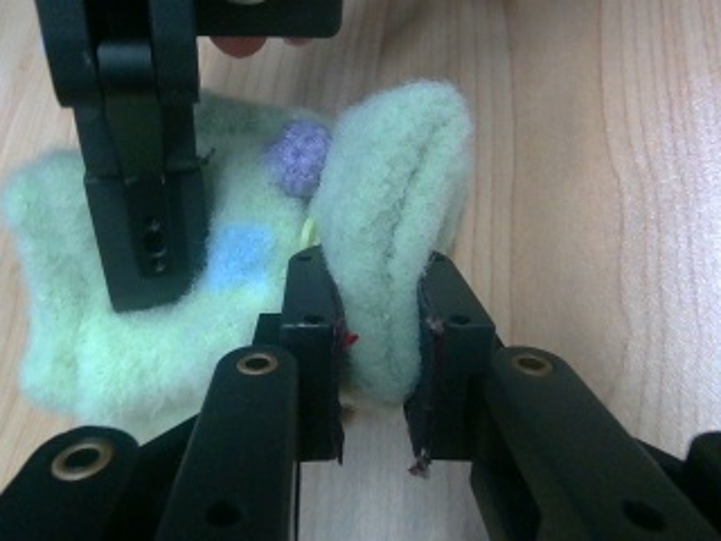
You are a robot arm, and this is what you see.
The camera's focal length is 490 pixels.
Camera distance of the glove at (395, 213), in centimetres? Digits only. 8.8
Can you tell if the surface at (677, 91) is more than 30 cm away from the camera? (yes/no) no
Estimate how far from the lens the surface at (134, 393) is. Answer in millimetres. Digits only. 97
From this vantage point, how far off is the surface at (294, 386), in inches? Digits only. 2.6
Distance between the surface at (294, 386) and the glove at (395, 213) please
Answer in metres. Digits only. 0.037
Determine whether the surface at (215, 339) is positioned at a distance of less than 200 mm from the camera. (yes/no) yes
